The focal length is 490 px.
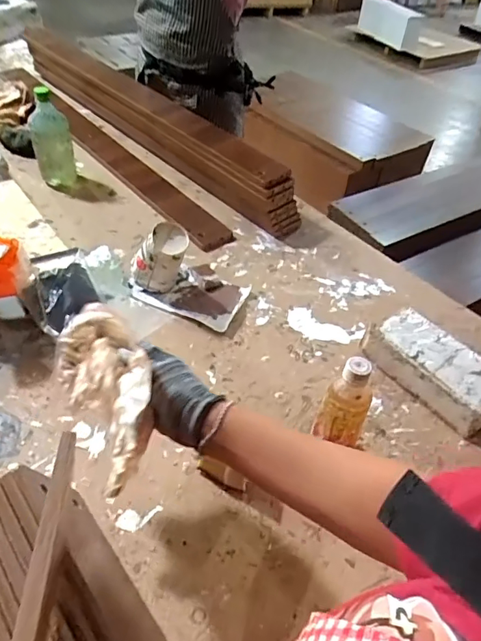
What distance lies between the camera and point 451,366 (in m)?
0.745

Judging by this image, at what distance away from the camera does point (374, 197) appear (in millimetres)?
2181

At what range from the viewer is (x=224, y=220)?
1088 mm

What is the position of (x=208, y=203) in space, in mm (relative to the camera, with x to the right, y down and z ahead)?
(-72, -268, 1111)

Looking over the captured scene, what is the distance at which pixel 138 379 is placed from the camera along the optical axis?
1.484 ft

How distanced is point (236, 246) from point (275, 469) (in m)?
0.658

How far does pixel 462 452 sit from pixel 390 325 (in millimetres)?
221

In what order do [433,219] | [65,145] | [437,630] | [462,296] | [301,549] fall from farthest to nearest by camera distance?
[433,219], [462,296], [65,145], [301,549], [437,630]

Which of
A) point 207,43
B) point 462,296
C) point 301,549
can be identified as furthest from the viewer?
point 462,296

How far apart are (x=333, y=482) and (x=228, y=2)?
1232mm

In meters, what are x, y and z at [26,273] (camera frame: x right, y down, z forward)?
(-0.341, -0.075, 0.776)

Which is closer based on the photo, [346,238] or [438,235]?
[346,238]

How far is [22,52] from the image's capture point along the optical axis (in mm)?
1766

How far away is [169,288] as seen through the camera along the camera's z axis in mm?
914

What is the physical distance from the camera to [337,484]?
42.3 cm

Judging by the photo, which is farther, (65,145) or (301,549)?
(65,145)

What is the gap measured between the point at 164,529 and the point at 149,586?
2.59 inches

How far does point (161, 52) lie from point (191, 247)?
671 mm

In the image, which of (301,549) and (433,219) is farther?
(433,219)

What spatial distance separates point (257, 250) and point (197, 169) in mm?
298

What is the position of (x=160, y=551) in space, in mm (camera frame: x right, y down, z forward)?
(-92, 268, 564)

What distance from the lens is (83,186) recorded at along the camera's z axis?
1151 mm

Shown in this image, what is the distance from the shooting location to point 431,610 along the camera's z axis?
0.218m
